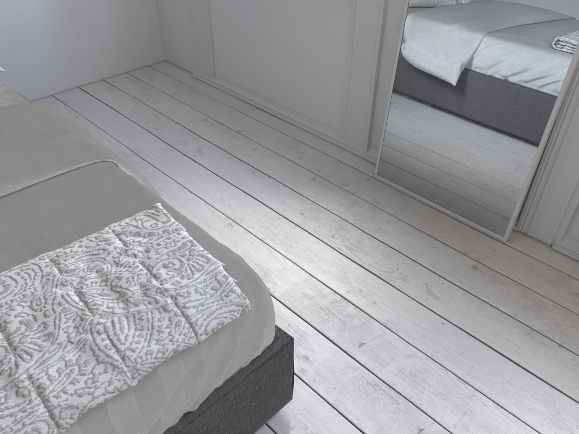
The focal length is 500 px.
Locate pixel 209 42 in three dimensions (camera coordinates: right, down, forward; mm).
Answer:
(-491, -1064, 3080)

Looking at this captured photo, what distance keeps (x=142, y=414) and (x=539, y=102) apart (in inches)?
62.7

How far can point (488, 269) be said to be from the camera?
1.91 m

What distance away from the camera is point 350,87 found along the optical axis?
2416mm

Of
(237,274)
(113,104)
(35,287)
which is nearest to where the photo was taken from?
(35,287)

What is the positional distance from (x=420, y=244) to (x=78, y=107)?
215 centimetres

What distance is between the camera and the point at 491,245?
2.02 metres

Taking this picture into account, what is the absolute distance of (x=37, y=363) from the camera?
2.87ft

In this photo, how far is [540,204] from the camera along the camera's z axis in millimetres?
1975

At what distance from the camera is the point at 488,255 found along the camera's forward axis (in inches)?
77.7

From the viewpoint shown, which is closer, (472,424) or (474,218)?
(472,424)

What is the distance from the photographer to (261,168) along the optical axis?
246 centimetres

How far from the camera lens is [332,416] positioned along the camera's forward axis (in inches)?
56.5

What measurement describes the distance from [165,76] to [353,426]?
2664mm

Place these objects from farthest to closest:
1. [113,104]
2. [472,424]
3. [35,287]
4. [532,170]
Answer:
[113,104], [532,170], [472,424], [35,287]

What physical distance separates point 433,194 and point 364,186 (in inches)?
12.6

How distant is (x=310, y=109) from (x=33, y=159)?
1.58 metres

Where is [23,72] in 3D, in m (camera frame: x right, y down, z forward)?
(-1.56, -0.84, 2.94)

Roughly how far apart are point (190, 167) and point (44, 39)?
1.33 meters

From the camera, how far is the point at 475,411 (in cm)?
145

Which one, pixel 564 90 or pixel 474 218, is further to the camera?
pixel 474 218

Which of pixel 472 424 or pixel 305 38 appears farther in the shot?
pixel 305 38

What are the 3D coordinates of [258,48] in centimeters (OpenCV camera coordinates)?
(-17, -93, 281)
